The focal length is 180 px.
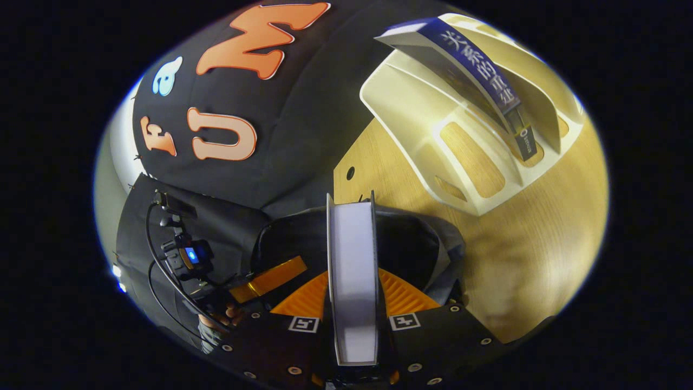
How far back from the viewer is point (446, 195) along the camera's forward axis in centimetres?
18.0

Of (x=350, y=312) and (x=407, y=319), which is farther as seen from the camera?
(x=350, y=312)

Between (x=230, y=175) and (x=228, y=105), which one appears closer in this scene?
(x=228, y=105)

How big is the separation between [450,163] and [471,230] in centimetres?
14.0

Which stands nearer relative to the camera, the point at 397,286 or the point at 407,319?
the point at 407,319

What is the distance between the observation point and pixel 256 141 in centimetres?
56.1

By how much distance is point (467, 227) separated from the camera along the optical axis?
0.22 m

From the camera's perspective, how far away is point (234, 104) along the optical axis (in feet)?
1.26

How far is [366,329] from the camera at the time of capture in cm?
9.2

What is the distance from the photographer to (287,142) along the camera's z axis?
1.974 ft

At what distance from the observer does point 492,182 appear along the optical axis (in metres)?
0.19

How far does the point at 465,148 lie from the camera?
243 mm

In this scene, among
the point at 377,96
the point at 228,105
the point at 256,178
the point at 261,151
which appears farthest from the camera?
the point at 256,178

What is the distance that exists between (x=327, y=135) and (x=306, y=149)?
0.12m

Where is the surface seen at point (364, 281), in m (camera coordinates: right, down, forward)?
(0.012, 0.065, 0.109)

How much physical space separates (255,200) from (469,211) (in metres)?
0.96

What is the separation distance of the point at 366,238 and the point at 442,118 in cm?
33.2

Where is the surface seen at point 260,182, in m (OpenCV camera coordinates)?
(-0.427, -0.092, 0.778)

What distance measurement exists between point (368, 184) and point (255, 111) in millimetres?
460

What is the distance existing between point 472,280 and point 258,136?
74.3 centimetres

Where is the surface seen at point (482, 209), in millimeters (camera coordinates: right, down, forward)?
(203, 17, 202)

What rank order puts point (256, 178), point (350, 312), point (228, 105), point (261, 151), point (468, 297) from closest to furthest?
point (350, 312) < point (468, 297) < point (228, 105) < point (261, 151) < point (256, 178)

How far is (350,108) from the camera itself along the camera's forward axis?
51.7cm
